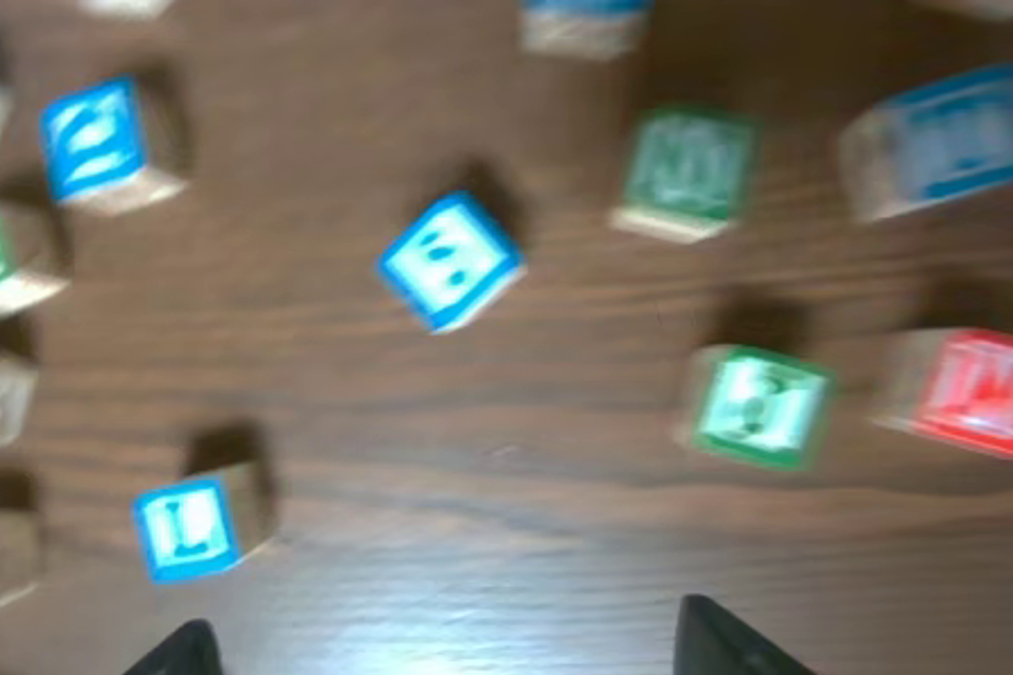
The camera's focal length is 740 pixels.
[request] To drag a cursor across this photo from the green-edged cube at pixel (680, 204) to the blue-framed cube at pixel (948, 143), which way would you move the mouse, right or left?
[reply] right
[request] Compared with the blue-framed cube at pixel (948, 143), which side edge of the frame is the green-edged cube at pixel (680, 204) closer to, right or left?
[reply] left
